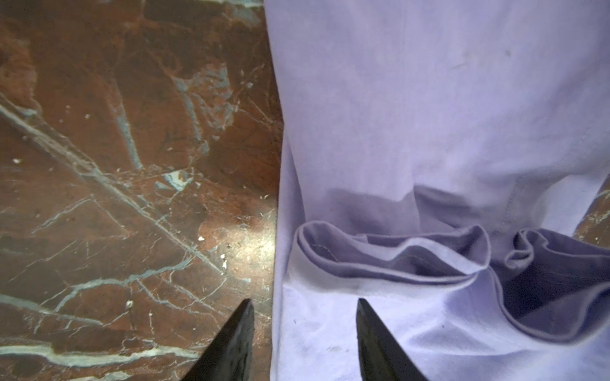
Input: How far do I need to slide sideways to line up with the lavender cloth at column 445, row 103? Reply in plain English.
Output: The lateral offset of the lavender cloth from the gripper fingertips is 0.068 m to the right.
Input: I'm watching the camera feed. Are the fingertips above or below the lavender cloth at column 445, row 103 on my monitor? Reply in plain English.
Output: The fingertips appear below the lavender cloth at column 445, row 103 in the frame.
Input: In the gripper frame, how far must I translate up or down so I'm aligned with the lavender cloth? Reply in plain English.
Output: Relative to where the jaws point in the wrist view, the lavender cloth is 0.076 m up.
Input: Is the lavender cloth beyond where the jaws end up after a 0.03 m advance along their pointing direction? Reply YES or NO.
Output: YES
